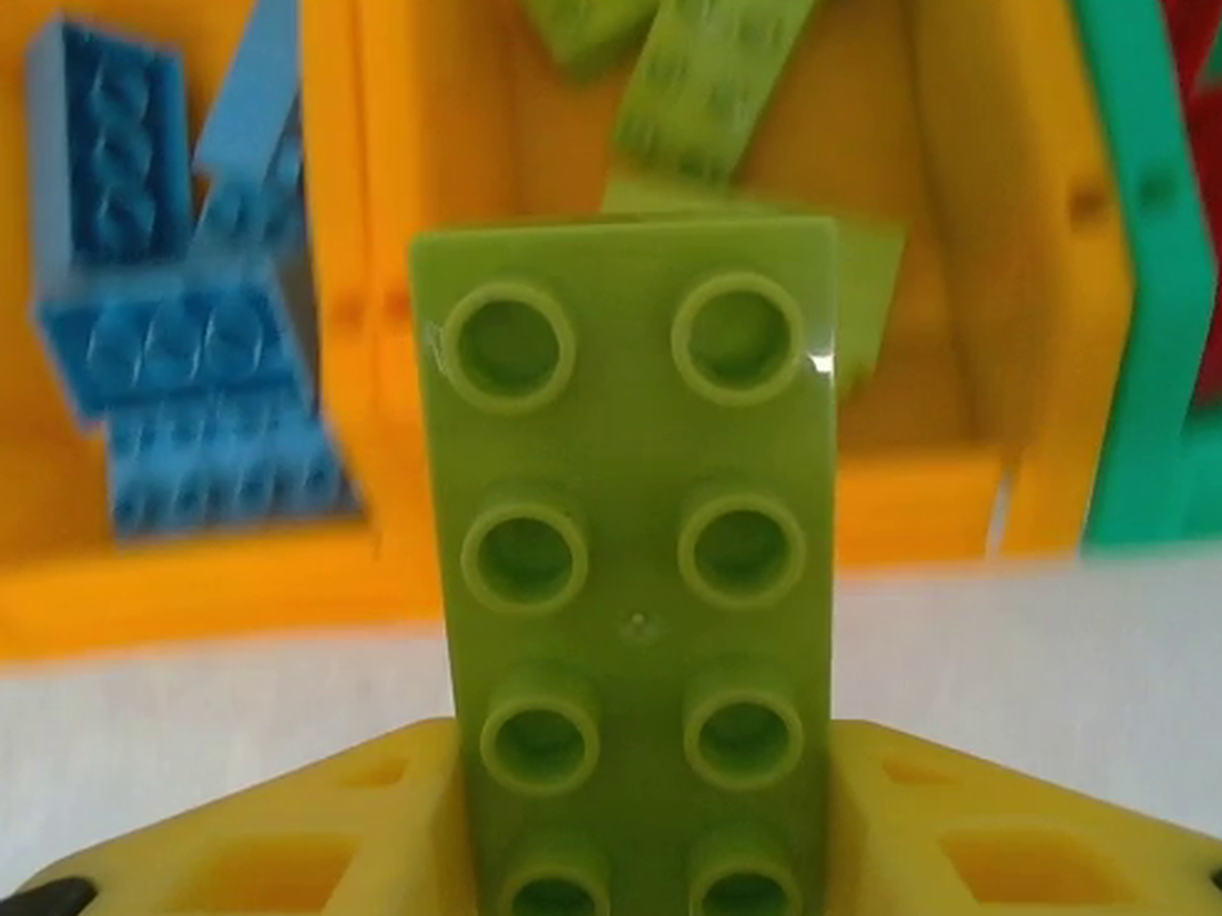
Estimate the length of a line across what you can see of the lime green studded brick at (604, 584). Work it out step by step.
Real size ≈ 3.2 cm
Opposite edges: (444, 589), (830, 579)
Apparent size = √((830 − 444)² + (589 − 579)²) = 386 px
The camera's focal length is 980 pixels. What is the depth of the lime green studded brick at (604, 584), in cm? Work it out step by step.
Distance from the camera = focal length × real size / apparent size = 980 × 3.2 / 386 = 8.1 cm
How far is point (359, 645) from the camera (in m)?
0.238
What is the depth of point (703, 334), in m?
0.074
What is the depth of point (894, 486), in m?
0.184
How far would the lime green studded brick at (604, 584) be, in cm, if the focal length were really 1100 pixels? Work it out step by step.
Distance from the camera = focal length × real size / apparent size = 1100 × 3.2 / 386 = 9.1 cm
